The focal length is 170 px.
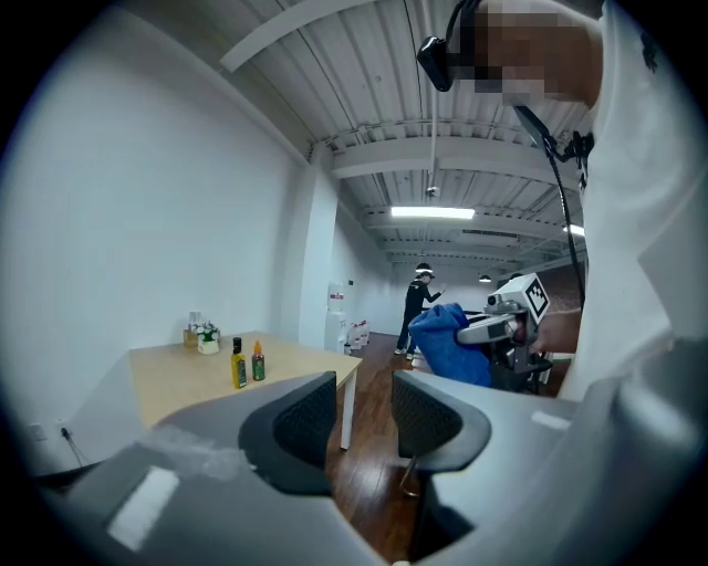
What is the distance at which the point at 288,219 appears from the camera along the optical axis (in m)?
1.63

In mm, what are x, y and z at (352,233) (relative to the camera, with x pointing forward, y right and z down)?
(3288, -89, -1025)

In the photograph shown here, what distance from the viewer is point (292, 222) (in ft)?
5.50

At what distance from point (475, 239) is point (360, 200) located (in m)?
2.83

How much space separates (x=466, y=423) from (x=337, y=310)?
2426 millimetres

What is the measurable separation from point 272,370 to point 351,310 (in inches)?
108.01

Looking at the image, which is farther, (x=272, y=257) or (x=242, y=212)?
(x=272, y=257)

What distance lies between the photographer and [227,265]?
1.07m

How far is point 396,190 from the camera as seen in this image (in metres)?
2.70

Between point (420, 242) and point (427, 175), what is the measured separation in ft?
9.36

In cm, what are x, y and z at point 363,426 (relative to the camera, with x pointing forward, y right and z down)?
(123.0, 5.9, 126.9)

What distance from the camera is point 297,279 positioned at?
1.61 metres

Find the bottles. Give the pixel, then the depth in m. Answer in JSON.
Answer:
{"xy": [238, 364], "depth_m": 0.520}

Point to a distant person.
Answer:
(416, 310)

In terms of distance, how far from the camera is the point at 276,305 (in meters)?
1.57

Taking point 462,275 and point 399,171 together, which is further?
point 462,275

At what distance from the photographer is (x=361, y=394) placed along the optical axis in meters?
1.76

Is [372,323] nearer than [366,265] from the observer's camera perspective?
No

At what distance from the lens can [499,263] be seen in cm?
454.6
